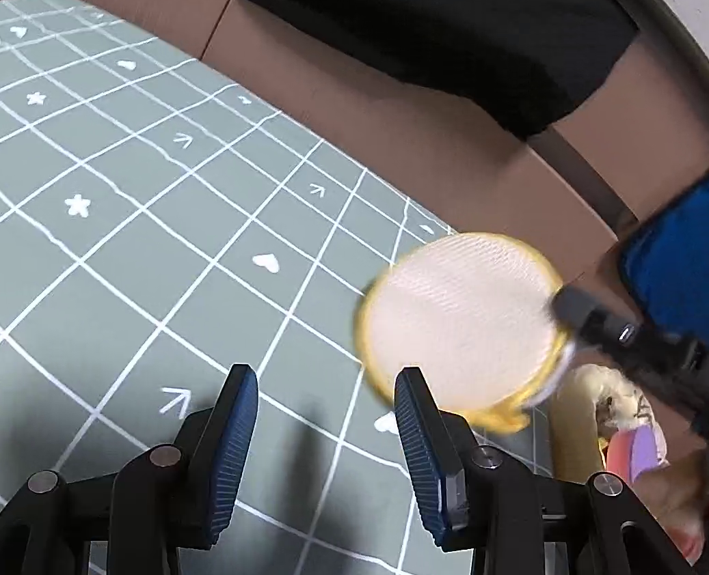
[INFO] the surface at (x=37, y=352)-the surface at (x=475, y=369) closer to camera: the surface at (x=37, y=352)
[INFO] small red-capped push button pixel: not in this picture
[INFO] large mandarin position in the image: large mandarin not visible
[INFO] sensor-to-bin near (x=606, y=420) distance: 38.2 centimetres
